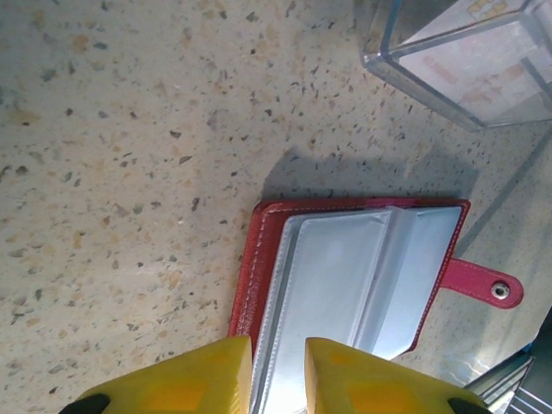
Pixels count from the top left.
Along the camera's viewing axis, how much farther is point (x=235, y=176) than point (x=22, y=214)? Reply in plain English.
It's 0.034 m deeper.
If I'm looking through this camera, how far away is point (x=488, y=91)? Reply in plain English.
It's about 0.158 m away.
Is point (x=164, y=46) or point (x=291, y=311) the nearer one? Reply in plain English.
That's point (x=164, y=46).
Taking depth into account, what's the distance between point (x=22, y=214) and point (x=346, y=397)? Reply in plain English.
About 0.078 m apart.
